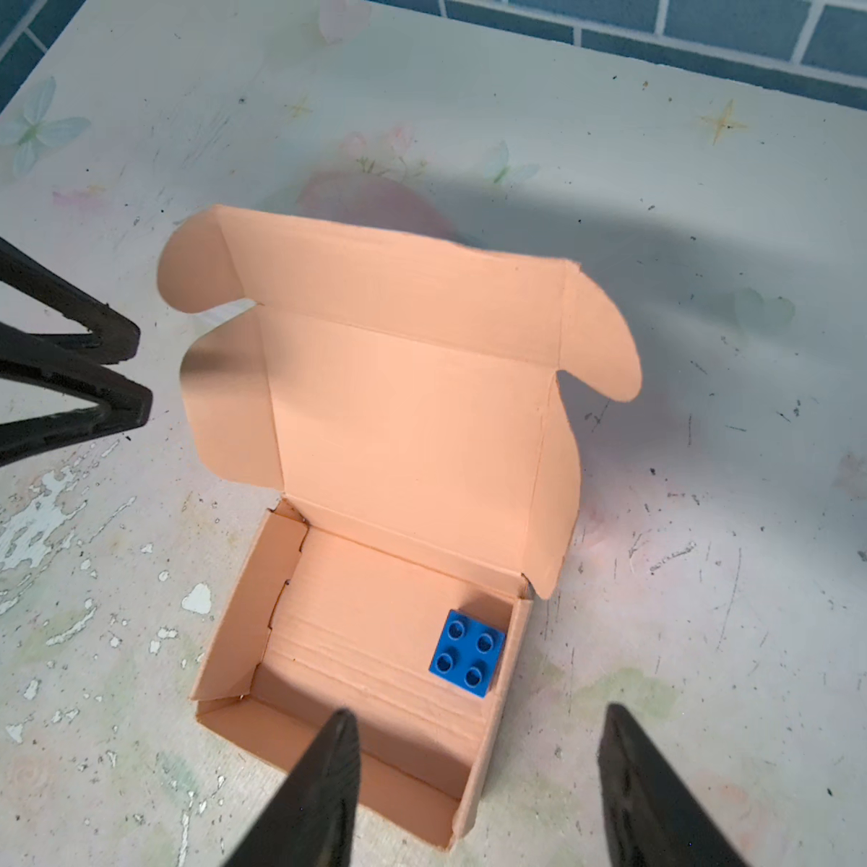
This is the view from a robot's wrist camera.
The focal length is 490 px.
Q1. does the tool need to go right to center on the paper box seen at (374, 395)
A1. No.

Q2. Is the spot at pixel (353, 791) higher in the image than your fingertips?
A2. No.

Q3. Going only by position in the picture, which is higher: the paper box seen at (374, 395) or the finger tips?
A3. The paper box seen at (374, 395).

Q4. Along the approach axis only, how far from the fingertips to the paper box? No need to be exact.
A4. Approx. 15 cm.

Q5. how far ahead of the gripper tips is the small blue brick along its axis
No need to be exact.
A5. Approx. 13 cm.

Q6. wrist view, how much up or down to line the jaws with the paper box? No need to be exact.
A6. 1 cm up.

